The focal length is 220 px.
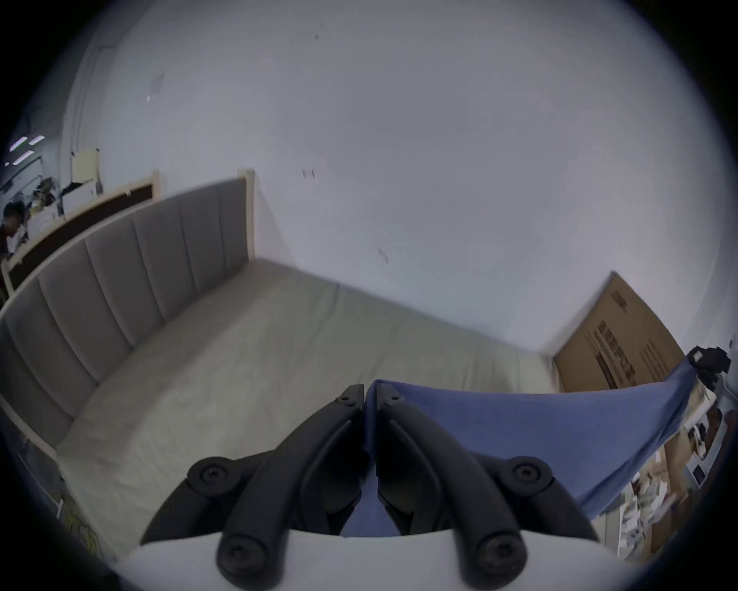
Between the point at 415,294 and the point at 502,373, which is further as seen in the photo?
the point at 415,294

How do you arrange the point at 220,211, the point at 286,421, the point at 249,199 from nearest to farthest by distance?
the point at 286,421 < the point at 220,211 < the point at 249,199

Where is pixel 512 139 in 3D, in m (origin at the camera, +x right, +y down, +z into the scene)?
(0.442, -0.484, 0.460)

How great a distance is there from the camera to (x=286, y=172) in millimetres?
707

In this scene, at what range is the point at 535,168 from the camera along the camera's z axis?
483 millimetres

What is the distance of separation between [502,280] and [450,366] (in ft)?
1.23

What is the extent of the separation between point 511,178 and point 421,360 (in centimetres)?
64.7

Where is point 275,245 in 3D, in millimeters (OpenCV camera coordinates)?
(-412, -224, 888)

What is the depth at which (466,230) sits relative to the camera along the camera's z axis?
664mm

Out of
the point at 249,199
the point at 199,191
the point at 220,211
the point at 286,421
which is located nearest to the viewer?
the point at 286,421

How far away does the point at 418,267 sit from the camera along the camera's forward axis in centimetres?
78.4

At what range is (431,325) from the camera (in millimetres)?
793

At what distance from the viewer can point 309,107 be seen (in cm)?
55.5

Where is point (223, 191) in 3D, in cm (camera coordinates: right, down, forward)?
(-52.0, -37.4, 61.2)

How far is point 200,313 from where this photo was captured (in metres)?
0.58

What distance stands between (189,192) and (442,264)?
89.3 centimetres

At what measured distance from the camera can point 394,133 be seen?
1.833ft

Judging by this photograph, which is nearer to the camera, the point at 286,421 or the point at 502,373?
the point at 286,421

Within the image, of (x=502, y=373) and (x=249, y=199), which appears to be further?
(x=249, y=199)

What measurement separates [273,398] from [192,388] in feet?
0.70

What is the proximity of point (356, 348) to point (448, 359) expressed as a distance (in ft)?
0.99

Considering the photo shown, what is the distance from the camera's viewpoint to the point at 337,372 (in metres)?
0.55

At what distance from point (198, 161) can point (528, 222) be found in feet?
4.84
